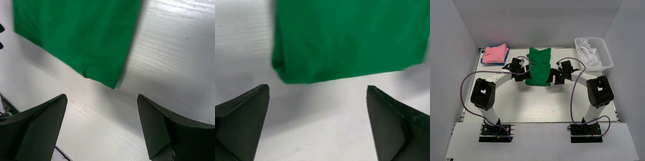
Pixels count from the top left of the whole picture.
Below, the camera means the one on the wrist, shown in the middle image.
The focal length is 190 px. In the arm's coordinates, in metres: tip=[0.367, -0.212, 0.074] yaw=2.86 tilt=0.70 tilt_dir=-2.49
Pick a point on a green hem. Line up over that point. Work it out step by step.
Green hem: at (353, 73)
Going straight down, the gripper lands at: (297, 70)
Gap right in the image: about 0.067 m
Gap up in the image: about -0.016 m
Image right, in the arm's axes = (cos(yaw), sin(yaw)) = (cos(2.86), sin(2.86)) = (-0.961, 0.278)
Image up, in the arm's axes = (-sin(yaw), cos(yaw)) = (-0.278, -0.961)
Move = gap right * image right + gap up * image up = 0.067 * (-0.961, 0.278) + (-0.016) * (-0.278, -0.961) = (-0.060, 0.034) m
Target = tip + move = (0.367, -0.212) + (-0.060, 0.034) = (0.307, -0.178) m
Distance to move = sqrt((-0.060)^2 + 0.034^2) = 0.069 m
Already lined up (within 0.02 m)? 0.069 >= 0.02, so no
